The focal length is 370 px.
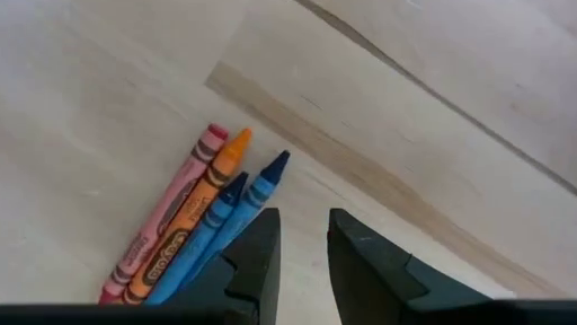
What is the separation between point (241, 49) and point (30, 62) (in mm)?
83

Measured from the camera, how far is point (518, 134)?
137 mm

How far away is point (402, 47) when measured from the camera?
0.13m

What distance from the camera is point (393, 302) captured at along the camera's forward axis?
6.5cm

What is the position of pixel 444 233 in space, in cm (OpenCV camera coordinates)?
(6.0, 2.7, 14.3)

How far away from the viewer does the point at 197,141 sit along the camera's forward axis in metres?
0.14

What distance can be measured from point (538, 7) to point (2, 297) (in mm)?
240

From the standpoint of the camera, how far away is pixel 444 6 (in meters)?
0.13

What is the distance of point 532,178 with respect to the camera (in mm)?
139

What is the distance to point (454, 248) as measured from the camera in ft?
0.47

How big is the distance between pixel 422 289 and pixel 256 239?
36 mm

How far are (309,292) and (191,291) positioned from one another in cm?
9.6

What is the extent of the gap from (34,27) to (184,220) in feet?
0.31

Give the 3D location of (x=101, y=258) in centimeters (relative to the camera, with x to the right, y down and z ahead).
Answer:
(-7.7, 4.0, 14.8)

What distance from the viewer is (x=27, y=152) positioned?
0.470ft

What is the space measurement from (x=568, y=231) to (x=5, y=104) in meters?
0.23

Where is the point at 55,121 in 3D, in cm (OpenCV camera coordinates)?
(-9.2, -1.6, 14.1)

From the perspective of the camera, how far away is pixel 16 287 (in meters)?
0.15
